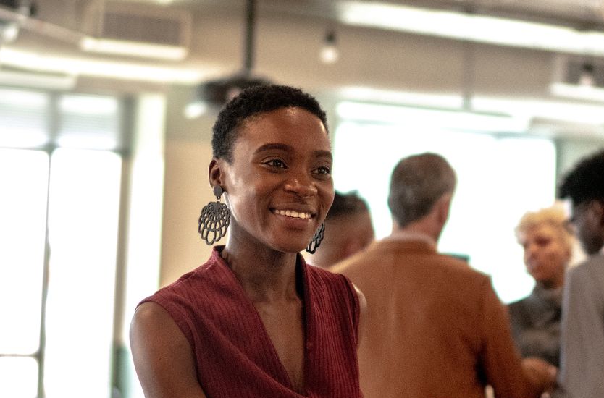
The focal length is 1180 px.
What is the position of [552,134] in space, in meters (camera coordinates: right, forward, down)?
(2.72, 12.70, -0.69)

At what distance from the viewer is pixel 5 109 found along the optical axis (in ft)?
36.5

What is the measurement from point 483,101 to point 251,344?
33.2 ft

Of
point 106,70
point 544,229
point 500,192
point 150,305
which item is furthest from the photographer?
point 500,192

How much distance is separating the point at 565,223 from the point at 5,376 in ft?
25.0

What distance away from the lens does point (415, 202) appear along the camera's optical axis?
355 centimetres

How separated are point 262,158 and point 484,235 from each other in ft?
34.7

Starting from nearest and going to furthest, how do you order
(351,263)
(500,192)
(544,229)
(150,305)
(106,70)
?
(150,305) < (351,263) < (544,229) < (106,70) < (500,192)

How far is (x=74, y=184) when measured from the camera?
11516mm

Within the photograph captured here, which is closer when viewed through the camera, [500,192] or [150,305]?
[150,305]

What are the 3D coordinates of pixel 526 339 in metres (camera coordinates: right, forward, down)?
(0.85, 4.37, 0.53)

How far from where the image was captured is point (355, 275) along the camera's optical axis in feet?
11.1

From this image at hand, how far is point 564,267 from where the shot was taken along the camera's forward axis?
4723mm

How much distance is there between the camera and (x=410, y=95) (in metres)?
11.6

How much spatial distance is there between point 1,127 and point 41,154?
476 mm

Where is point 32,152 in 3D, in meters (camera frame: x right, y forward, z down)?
(-2.57, 11.41, -0.44)

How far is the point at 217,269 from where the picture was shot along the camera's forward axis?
2.06 m

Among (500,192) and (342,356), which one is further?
(500,192)

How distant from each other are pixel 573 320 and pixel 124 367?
26.4 feet

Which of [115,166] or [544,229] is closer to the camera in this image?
[544,229]

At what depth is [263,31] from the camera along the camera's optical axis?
35.6ft

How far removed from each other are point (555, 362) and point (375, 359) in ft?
3.86

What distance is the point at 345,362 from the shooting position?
6.97 feet
